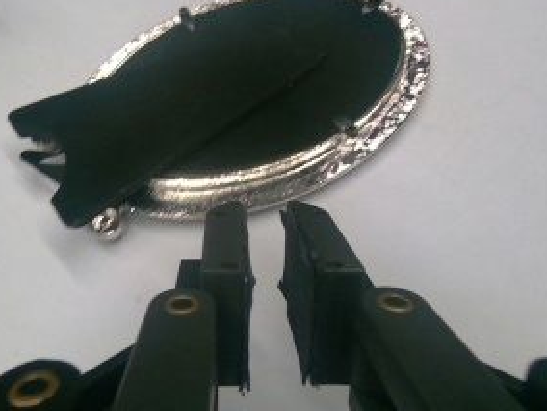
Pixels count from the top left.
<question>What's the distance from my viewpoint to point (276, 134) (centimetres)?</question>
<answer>16.3 centimetres</answer>
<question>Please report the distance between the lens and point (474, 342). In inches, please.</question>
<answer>5.2 inches</answer>
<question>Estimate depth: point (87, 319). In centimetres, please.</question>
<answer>12.9 centimetres</answer>
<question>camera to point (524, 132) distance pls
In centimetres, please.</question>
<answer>18.3 centimetres</answer>
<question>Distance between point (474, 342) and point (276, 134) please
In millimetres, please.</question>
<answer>96 millimetres</answer>
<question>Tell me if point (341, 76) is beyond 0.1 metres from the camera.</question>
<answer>yes</answer>
